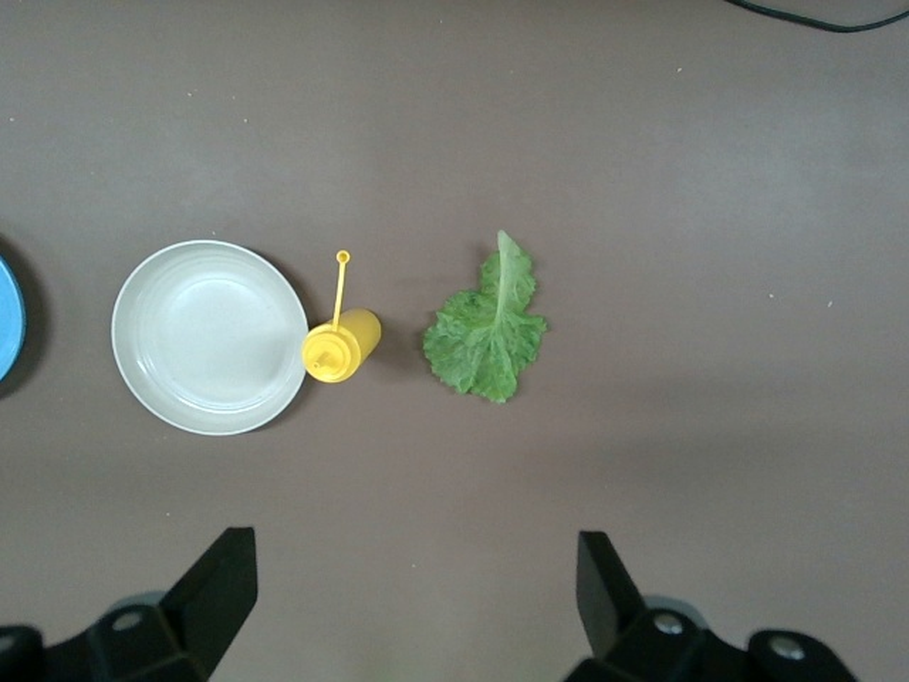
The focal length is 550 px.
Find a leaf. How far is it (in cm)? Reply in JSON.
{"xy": [480, 341], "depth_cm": 55.4}
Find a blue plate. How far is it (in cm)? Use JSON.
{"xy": [10, 297], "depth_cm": 53.9}
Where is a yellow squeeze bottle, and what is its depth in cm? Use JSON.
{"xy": [338, 344], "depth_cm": 42.2}
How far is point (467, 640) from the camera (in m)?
0.632
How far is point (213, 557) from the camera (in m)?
0.131
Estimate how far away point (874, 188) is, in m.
0.559
